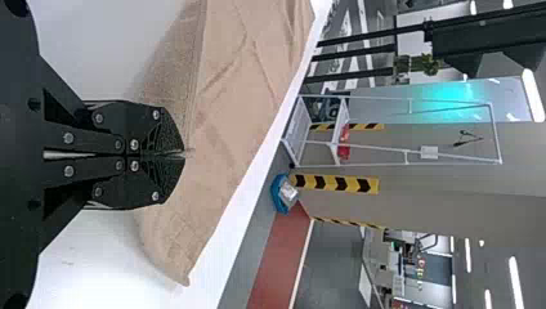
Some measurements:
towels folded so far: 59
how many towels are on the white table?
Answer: just one
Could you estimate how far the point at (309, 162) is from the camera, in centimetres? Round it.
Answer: Roughly 260 centimeters from the viewpoint.
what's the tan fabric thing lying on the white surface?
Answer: a towel
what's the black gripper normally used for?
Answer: it's used for grabbing and holding things.
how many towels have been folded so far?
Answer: 59 towels have been folded so far.
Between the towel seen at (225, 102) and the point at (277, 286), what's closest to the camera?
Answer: Closer: the towel seen at (225, 102)
